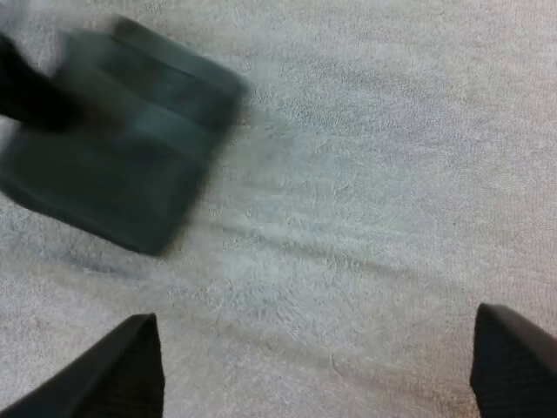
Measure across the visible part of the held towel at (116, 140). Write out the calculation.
True size ≈ 18.2 cm
Edges: (72, 225), (169, 39)
Size in the image = √((169 - 72)² + (225 - 39)²) = 210 px
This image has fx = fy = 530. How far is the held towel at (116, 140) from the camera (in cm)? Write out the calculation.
Distance from the camera = focal length · true size / size in the image = 530 · 18.2 / 210 = 45.9 cm
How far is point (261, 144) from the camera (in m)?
0.421
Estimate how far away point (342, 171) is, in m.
0.399
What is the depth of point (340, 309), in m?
0.371
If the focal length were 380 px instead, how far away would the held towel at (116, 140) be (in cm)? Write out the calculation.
Distance from the camera = focal length · true size / size in the image = 380 · 18.2 / 210 = 32.9 cm
